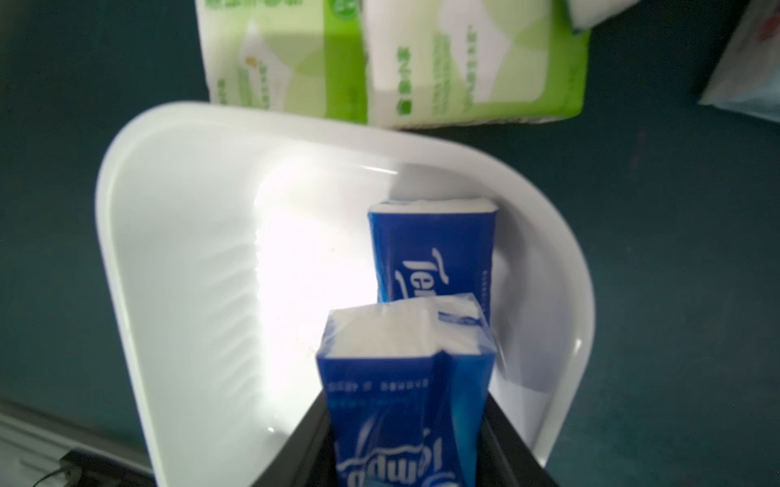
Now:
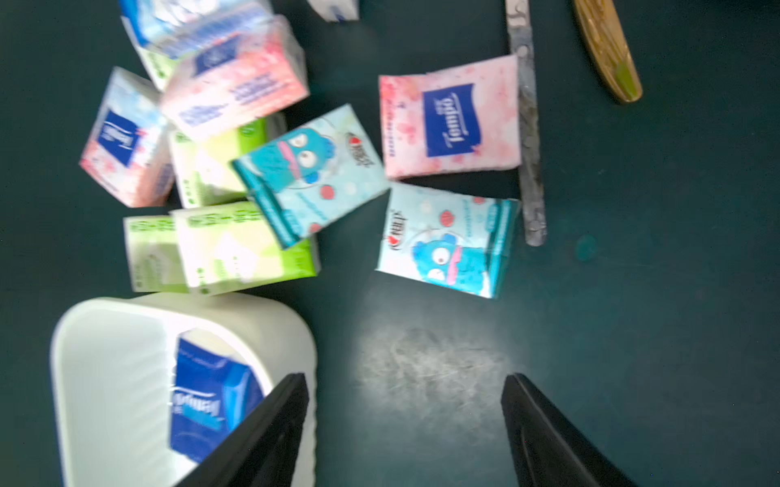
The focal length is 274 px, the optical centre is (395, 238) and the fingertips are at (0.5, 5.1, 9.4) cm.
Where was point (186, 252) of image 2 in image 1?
[376, 15]
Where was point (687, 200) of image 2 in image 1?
out of view
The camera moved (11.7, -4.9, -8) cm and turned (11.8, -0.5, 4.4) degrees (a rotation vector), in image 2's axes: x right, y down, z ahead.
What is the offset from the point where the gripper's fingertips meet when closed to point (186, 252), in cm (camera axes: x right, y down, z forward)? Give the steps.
Match in image 1: (376, 15)
Lens distortion: small
Corrected for the turn = (376, 15) rotated by (-11.8, 0.5, -4.4) degrees = (368, 98)
Shift in x = 368 - 186 = 182 px
Pixels from centre = 368 - 395 = -27 px
Depth = (focal length * move right - pixels from centre * move ahead) / shift = (274 * 11.7 - (-27) * (-8)) / 182 = (3205.8 - 216) / 182 = 2989.8 / 182 = 16.4 cm
Right of the camera = (x - centre x) * depth / focal length = (186 - 395) * 16.4 / 274 = -12.5 cm
Down from the camera = (y - centre y) * depth / focal length = (252 - 238) * 16.4 / 274 = 0.8 cm
From the fingertips = (right, down, depth) - fingertips = (-12.5, 0.8, 16.4) - (0.5, 5.1, 9.4) = (-13.0, -4.3, 7.0) cm
Between the fingers? no
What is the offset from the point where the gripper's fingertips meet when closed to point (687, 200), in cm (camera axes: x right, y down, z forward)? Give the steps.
Match in image 1: out of view, so can't triangulate
Depth by eye ≈ 15.7 cm
Right of the camera ≈ 16.8 cm
Down from the camera ≈ -2.0 cm
From the fingertips = (right, down, depth) - fingertips = (16.8, -2.0, 15.7) - (0.5, 5.1, 9.4) = (16.3, -7.1, 6.3) cm
Between the fingers? no
